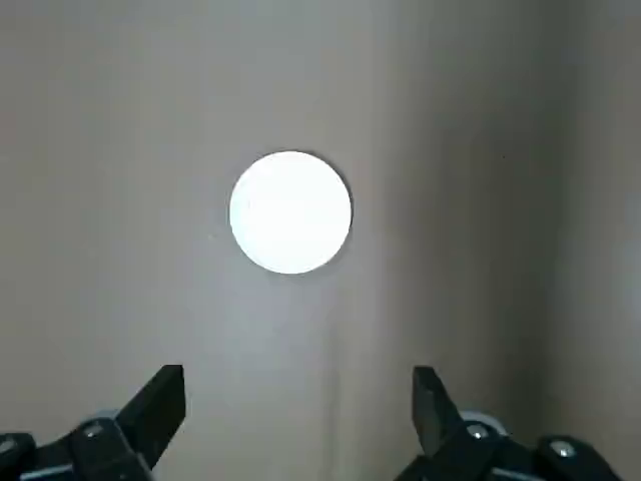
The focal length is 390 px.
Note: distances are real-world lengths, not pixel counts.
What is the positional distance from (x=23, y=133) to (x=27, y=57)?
116mm

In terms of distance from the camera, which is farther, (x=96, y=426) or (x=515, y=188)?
(x=515, y=188)

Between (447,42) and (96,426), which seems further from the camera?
(447,42)

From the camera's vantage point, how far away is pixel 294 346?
2.056 feet

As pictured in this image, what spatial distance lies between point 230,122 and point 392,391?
49.6cm

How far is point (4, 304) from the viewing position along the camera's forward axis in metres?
0.637

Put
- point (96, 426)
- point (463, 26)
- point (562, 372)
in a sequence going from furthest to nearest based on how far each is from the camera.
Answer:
point (562, 372), point (463, 26), point (96, 426)

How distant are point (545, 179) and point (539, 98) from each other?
12.2 centimetres

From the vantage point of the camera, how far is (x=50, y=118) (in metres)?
0.607

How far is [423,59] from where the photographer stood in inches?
22.82

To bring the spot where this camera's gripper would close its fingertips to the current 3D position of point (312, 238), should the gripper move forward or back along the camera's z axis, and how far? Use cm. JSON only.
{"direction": "forward", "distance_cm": 45.2}

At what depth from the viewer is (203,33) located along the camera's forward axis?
23.13 inches

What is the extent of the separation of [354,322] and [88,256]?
1.450 ft

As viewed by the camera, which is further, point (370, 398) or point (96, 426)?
point (370, 398)

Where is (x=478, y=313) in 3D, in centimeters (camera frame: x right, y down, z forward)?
(24.6, 10.6, 61.0)

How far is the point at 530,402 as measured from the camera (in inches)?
24.33

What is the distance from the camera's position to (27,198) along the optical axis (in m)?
0.619

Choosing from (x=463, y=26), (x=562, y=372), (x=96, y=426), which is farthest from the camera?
(x=562, y=372)

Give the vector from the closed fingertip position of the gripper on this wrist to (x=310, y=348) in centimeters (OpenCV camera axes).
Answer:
(-1.0, 11.4, 47.0)

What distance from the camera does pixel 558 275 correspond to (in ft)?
1.968

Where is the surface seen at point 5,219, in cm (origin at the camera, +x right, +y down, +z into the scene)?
(-51.2, -4.2, 62.3)

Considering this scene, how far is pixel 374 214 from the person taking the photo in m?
0.604

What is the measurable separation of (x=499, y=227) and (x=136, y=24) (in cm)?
63.9

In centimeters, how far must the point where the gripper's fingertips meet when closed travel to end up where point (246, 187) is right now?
47.9

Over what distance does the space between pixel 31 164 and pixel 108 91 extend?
0.565ft

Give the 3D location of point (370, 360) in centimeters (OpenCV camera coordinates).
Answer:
(7.7, 18.3, 62.3)

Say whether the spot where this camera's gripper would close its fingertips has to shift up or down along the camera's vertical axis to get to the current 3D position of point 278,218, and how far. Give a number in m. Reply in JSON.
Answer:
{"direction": "up", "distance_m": 0.093}
